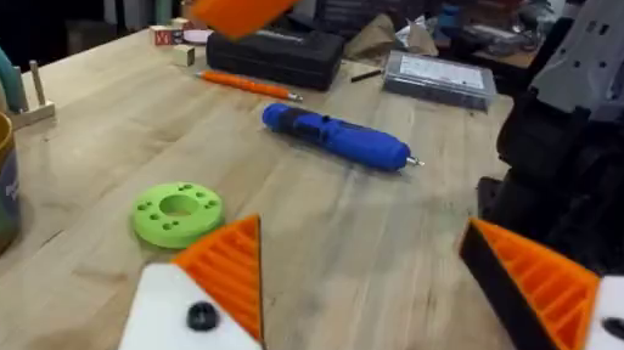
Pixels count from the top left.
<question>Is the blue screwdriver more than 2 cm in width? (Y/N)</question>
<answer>Y</answer>
